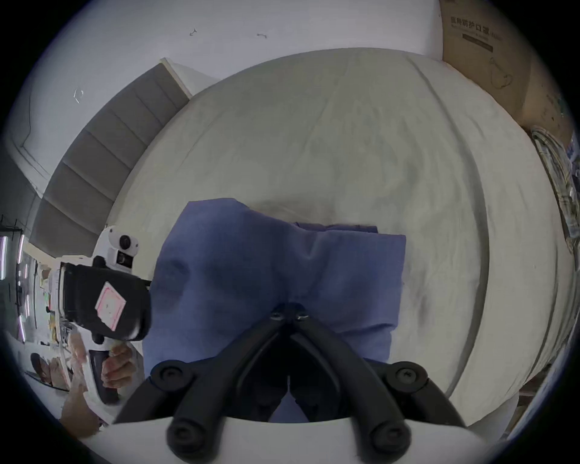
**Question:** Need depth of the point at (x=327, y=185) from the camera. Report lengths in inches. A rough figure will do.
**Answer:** 6 in.

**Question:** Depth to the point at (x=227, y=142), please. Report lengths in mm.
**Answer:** 259 mm.

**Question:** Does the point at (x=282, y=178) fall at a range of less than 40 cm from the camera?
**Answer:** Yes.

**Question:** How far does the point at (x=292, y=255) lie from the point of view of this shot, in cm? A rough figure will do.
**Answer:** 12 cm.

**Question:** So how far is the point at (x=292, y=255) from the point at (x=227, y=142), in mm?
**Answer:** 245 mm.

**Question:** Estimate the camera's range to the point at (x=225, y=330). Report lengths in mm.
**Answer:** 114 mm.

